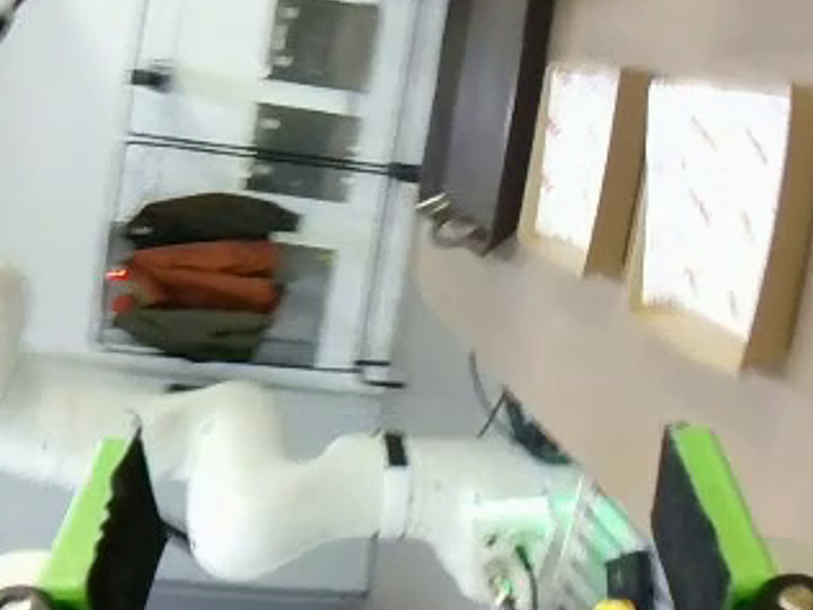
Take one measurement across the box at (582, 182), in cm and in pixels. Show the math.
True size ≈ 15.2 cm
Opposite edges: (568, 270), (603, 64)
Size in pixels = √((603 − 568)² + (270 − 64)²) = 209 px
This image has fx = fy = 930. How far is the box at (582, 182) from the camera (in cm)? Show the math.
Depth = focal length × true size ÷ size in pixels = 930 × 15.2 ÷ 209 = 67.6 cm
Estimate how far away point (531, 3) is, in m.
0.80
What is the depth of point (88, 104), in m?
4.18
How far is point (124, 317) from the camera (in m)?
3.94
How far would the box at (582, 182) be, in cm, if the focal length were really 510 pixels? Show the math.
Depth = focal length × true size ÷ size in pixels = 510 × 15.2 ÷ 209 = 37.1 cm
